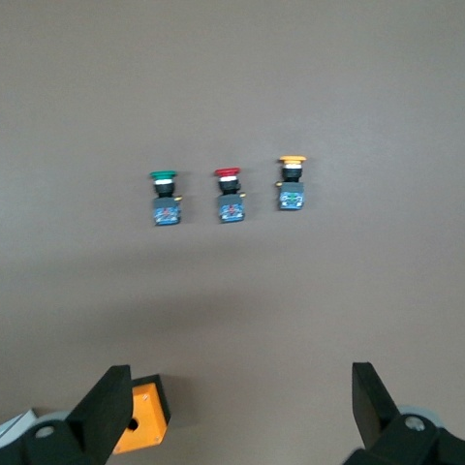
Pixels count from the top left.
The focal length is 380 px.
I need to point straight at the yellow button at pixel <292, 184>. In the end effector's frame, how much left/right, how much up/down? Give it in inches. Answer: right by 2.0 and up by 3.4
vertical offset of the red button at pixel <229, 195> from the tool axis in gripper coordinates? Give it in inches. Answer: up by 2.8
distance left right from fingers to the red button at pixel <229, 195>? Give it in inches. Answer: left by 1.6
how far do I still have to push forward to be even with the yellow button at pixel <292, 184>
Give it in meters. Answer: 0.394
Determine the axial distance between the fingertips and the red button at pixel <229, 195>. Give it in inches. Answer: 15.5
